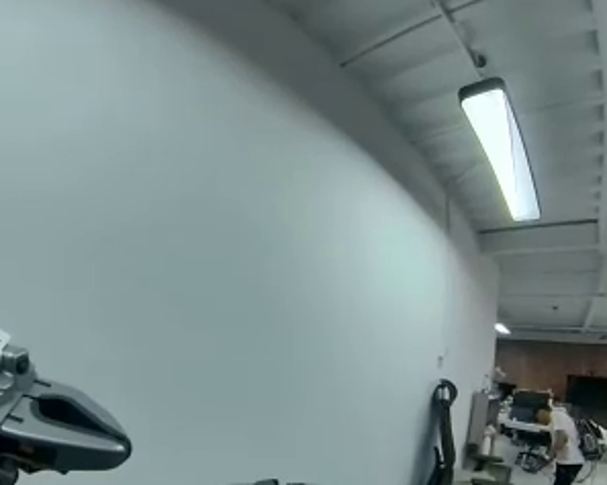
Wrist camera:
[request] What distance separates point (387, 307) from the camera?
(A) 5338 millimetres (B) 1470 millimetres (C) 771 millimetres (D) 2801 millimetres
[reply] B
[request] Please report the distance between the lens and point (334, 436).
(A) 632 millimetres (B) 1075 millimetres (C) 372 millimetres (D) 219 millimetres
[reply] B
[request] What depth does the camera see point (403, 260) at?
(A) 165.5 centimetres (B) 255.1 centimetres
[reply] A
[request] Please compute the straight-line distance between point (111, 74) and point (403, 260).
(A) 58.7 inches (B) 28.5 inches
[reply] A
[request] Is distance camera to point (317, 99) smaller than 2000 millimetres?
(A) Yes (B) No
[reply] A
